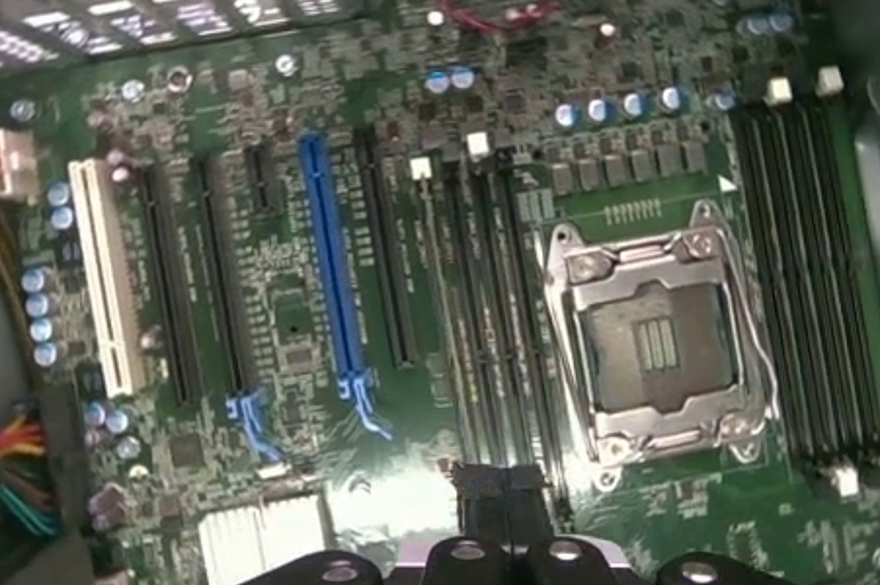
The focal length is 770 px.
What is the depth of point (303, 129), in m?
0.298
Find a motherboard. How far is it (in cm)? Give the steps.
Location: (350, 264)
Edges: (71, 390), (869, 250)
Span in the image = sqrt((869 - 71)^2 + (390 - 250)^2) = 810 px
Actual span: about 31.6 cm
Depth = focal length * actual span / span in the image = 770 * 31.6 / 810 = 30.0 cm
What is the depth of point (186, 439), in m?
0.293
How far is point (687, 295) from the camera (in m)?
0.299
